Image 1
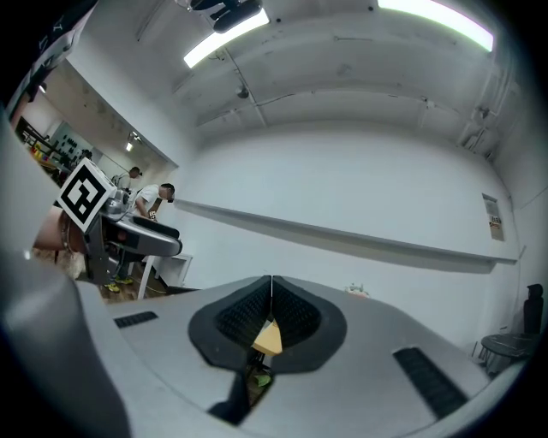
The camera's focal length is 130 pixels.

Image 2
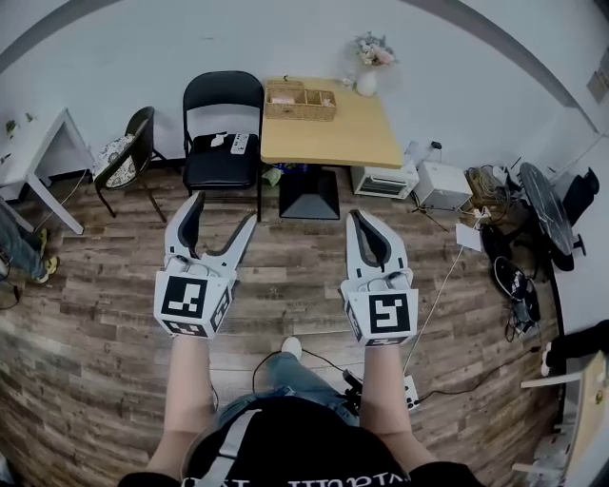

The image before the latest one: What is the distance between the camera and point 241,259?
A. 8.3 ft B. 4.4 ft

B.

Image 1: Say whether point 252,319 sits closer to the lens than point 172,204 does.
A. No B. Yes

B.

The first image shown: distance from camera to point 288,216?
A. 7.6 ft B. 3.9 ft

B.

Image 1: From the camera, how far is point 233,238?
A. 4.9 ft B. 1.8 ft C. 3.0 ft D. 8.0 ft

A.

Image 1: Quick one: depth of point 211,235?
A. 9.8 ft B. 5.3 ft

B.

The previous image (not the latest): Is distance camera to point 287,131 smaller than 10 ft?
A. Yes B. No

A.

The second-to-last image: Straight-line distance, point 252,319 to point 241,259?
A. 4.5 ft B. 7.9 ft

A.

